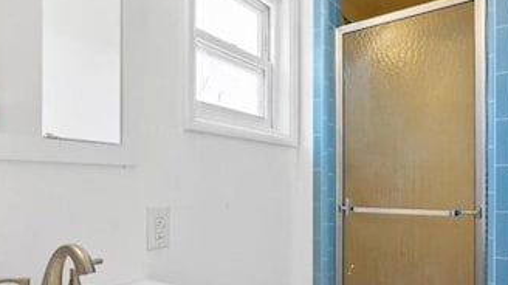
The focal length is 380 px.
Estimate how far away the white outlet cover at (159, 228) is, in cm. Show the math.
Opposite edges: (157, 206), (157, 250)
Actual span: about 13.4 cm
Apparent span = 250 - 206 = 44 px
Depth = focal length * actual span / apparent span = 380 * 13.4 / 44 = 115.7 cm
